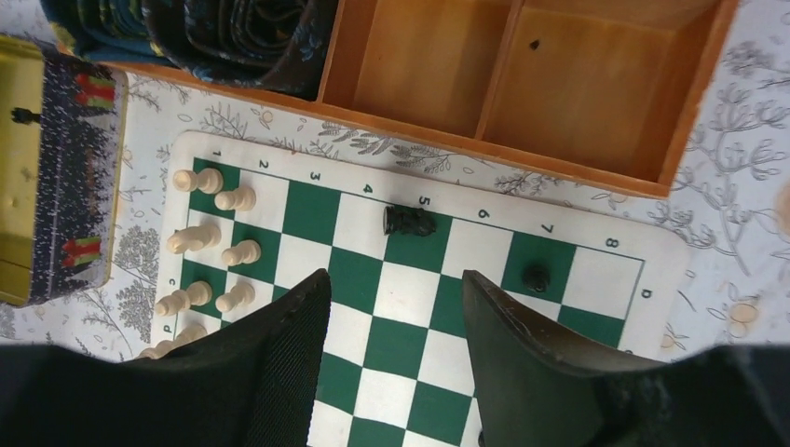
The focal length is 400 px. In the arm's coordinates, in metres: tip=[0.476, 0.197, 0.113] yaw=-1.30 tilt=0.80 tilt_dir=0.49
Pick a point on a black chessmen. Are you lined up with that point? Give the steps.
Black chessmen: at (407, 221)
Spot straight below the gripper: (434, 241)
Offset right in the image ≈ -0.016 m
Offset up in the image ≈ 0.013 m
Image right, in the arm's axes = (cos(yaw), sin(yaw)) = (cos(-1.30), sin(-1.30)) = (0.267, -0.964)
Image up, in the arm's axes = (-sin(yaw), cos(yaw)) = (0.964, 0.267)
Move = offset right * image right + offset up * image up = -0.016 * (0.267, -0.964) + 0.013 * (0.964, 0.267) = (0.008, 0.019) m
New position = tip + move = (0.476, 0.197) + (0.008, 0.019) = (0.484, 0.216) m
Length of the move = sqrt(0.008^2 + 0.019^2) = 0.021 m
Lined up (within 0.02 m)? 0.021 >= 0.02, so no
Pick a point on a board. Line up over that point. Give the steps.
Board: at (396, 399)
Spot straight below the gripper: (434, 241)
Offset right in the image ≈ -0.026 m
Offset up in the image ≈ -0.108 m
Image right, in the arm's axes = (cos(yaw), sin(yaw)) = (cos(-1.30), sin(-1.30)) = (0.267, -0.964)
Image up, in the arm's axes = (-sin(yaw), cos(yaw)) = (0.964, 0.267)
Move = offset right * image right + offset up * image up = -0.026 * (0.267, -0.964) + (-0.108) * (0.964, 0.267) = (-0.111, -0.004) m
New position = tip + move = (0.476, 0.197) + (-0.111, -0.004) = (0.365, 0.193) m
Length of the move = sqrt((-0.111)^2 + (-0.004)^2) = 0.111 m
Lined up before moving (within 0.02 m)? 0.111 >= 0.02, so no
